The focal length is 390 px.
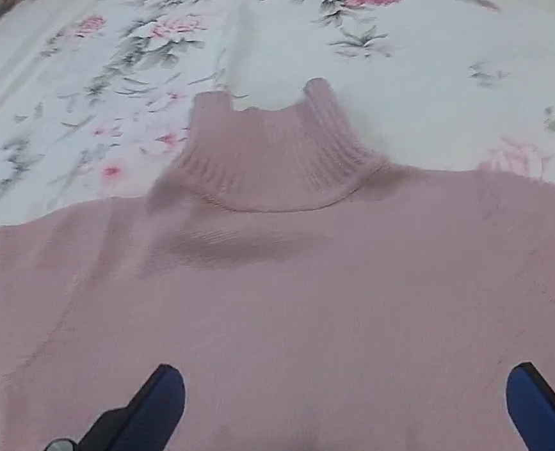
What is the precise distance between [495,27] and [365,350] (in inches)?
20.34

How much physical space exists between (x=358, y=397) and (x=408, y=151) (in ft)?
0.70

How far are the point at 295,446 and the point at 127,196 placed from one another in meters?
0.25

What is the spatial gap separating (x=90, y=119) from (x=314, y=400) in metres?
0.40

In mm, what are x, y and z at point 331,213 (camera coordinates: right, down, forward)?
(41, -9, 293)

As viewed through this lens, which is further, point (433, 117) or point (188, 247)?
point (433, 117)

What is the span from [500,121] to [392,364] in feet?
0.87

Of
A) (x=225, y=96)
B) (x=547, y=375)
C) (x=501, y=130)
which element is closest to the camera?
(x=547, y=375)

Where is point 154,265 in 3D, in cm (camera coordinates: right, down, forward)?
(-9.4, 2.8, 28.7)

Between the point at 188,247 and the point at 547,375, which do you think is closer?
the point at 547,375

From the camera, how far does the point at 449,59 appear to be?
1.350ft

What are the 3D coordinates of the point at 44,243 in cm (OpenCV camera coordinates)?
(-21.1, 1.1, 30.8)

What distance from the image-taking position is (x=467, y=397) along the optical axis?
0.628 ft

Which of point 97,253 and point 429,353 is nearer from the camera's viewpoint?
point 429,353

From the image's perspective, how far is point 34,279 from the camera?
287mm

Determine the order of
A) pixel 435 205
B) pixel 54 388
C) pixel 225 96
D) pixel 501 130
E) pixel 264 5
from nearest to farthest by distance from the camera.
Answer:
pixel 54 388
pixel 435 205
pixel 501 130
pixel 225 96
pixel 264 5

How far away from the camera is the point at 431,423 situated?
0.617 ft

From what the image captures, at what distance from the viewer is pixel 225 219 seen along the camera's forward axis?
294 millimetres

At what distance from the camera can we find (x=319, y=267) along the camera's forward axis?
0.27 meters

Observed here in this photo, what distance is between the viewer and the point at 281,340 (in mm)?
237

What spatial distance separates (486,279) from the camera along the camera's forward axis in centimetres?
23.6

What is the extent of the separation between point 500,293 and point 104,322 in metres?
0.28

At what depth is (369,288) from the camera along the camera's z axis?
0.817 ft
